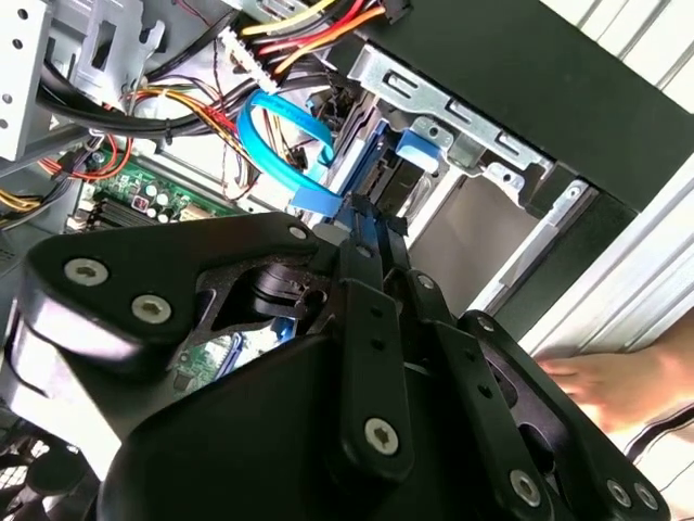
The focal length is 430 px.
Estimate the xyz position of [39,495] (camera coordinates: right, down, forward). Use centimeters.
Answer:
(-22.2, 17.2, 30.8)

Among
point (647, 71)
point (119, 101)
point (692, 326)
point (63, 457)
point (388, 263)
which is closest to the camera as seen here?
point (388, 263)

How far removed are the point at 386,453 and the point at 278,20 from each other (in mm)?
130

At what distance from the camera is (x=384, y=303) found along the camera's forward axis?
9.8cm

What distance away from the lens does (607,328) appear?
401 mm

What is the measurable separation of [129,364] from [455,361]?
0.203ft

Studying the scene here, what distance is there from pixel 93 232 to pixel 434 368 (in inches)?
2.92

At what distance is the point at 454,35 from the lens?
133 mm

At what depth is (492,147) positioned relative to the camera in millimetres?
154

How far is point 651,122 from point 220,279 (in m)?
0.15

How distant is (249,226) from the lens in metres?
0.10

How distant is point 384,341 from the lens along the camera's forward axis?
0.279ft

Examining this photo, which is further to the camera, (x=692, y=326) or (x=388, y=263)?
(x=692, y=326)

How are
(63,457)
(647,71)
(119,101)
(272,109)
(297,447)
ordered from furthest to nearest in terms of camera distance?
(63,457) → (647,71) → (119,101) → (272,109) → (297,447)

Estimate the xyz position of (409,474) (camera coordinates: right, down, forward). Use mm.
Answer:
(10, 34, 67)

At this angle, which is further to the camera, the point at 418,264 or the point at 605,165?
the point at 418,264

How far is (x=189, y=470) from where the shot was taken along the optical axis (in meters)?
0.06

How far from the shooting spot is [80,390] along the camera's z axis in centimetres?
6.3

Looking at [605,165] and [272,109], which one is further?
[272,109]

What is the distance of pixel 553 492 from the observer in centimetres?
7.1

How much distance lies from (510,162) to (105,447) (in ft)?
0.52

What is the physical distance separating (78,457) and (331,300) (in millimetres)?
348

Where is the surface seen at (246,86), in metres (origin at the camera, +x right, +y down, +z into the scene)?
(-0.056, -0.097, 0.241)
